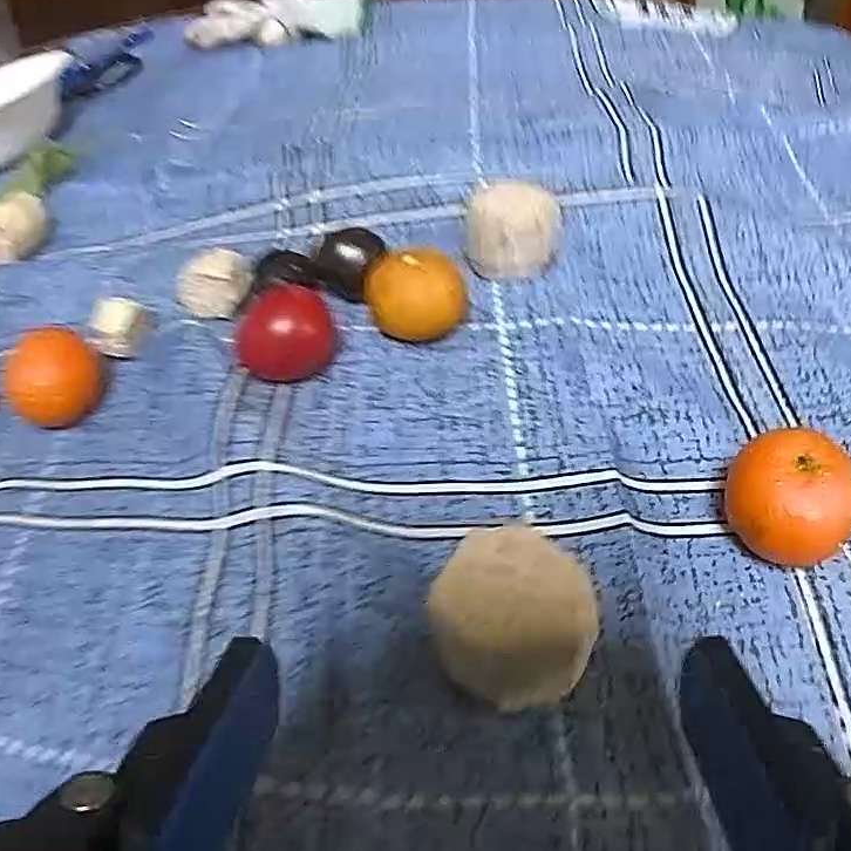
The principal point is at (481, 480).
What are the coordinates, in centimetres, of the beige spongy chunk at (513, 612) in a camera-centered frame with axes x right, y down, z forward?
(0.7, 2.7, 13.5)

